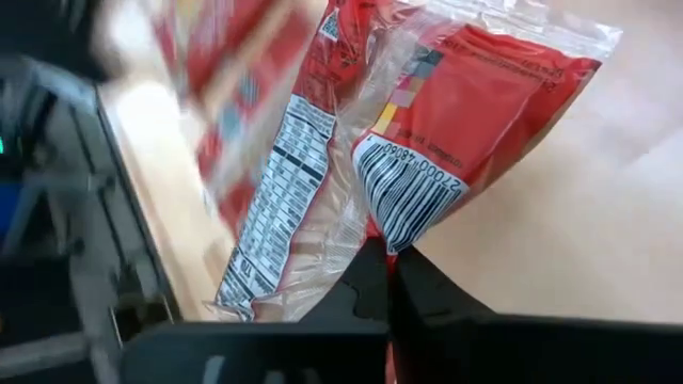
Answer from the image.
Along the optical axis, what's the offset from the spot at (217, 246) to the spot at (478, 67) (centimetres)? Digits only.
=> -15.8
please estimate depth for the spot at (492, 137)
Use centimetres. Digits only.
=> 9.0
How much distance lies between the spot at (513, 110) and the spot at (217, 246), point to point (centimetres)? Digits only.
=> 22.5
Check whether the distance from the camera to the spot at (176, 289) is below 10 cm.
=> no
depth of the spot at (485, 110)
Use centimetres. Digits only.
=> 9.3
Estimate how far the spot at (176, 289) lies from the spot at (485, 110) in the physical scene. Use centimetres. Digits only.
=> 27.6
